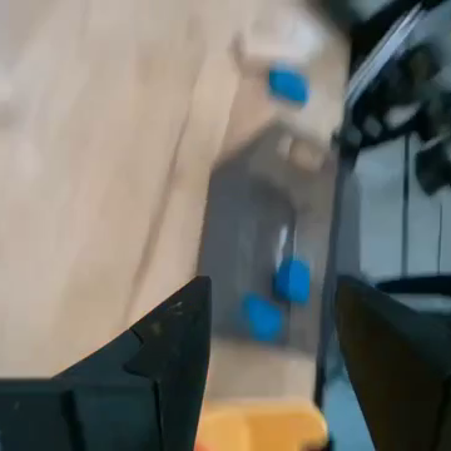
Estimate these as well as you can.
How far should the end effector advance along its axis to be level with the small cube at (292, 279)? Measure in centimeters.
26.6 cm from the fingertips.
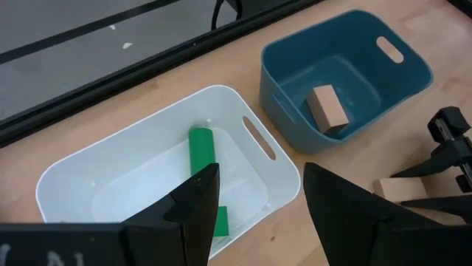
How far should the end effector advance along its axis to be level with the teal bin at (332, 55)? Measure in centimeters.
31.5 cm from the fingertips.
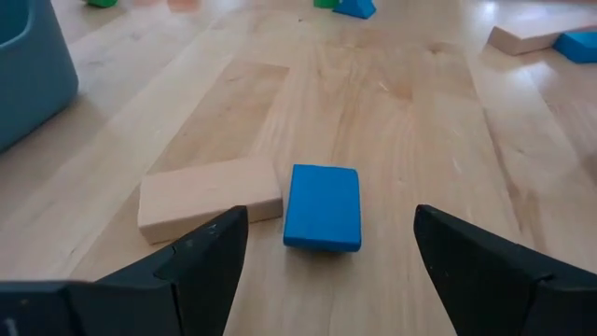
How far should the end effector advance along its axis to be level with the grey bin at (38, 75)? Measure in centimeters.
7.5 cm from the fingertips.
